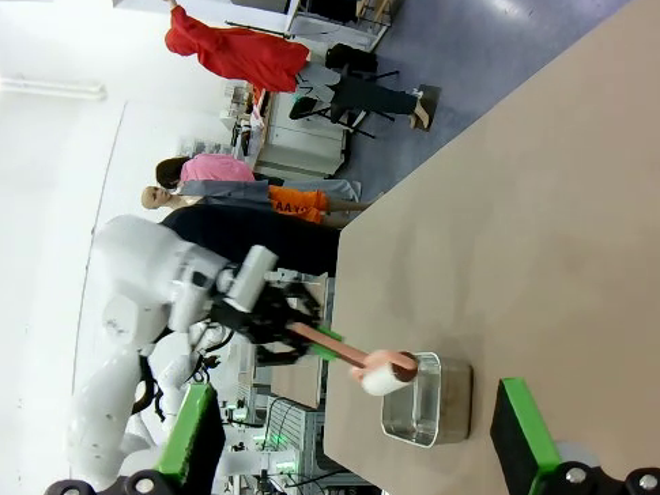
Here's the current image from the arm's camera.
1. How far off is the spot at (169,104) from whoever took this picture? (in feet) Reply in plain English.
Seen from the camera, the spot at (169,104) lies at a depth of 15.6 feet.
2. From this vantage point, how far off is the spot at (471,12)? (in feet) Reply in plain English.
Relative to the camera, the spot at (471,12) sits at a depth of 8.2 feet.
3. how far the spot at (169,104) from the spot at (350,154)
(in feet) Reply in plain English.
The distance separating the spot at (169,104) and the spot at (350,154) is roughly 6.5 feet.
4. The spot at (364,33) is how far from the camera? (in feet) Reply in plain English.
Relative to the camera, the spot at (364,33) sits at a depth of 13.4 feet.
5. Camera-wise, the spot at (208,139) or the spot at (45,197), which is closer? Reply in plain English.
Of the spot at (208,139) and the spot at (45,197), the shallower in depth is the spot at (45,197).
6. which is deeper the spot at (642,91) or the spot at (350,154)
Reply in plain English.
Comparing the spot at (642,91) with the spot at (350,154), the object at greater depth is the spot at (350,154).
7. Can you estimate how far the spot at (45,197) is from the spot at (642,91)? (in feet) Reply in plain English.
As the crow flies, the spot at (642,91) to the spot at (45,197) is 15.9 feet.
